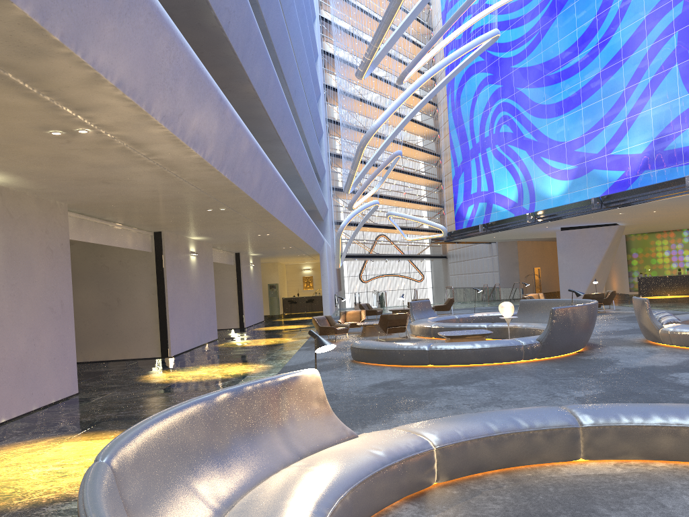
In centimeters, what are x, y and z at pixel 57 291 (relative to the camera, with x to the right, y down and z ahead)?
(-495, 21, 1028)

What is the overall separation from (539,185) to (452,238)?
26.1 ft

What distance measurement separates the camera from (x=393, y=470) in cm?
432

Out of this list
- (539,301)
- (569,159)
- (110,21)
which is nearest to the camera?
(110,21)

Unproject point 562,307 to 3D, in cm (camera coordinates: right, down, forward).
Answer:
(413, 54, 1127)

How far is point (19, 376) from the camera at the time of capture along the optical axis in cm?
899

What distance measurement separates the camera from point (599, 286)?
108 feet

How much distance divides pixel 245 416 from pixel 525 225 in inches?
1188

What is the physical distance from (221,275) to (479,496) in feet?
77.5

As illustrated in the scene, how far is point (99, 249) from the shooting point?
16.3m

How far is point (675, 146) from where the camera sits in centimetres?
2338

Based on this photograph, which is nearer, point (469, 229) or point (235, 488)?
point (235, 488)

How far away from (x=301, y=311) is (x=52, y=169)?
3171 centimetres

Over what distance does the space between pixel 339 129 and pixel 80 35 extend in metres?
44.3

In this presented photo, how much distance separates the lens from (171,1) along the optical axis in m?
10.3

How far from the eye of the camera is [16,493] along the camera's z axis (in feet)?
17.3

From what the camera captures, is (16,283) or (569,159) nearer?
(16,283)

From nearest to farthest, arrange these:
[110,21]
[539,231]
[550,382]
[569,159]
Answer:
[110,21], [550,382], [569,159], [539,231]

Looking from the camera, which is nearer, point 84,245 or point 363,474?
point 363,474

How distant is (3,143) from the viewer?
655 cm

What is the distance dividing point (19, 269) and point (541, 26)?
97.7ft

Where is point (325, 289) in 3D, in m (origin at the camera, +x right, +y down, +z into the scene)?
(-1.00, 0.56, 32.39)

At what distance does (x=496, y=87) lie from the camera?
35615 millimetres
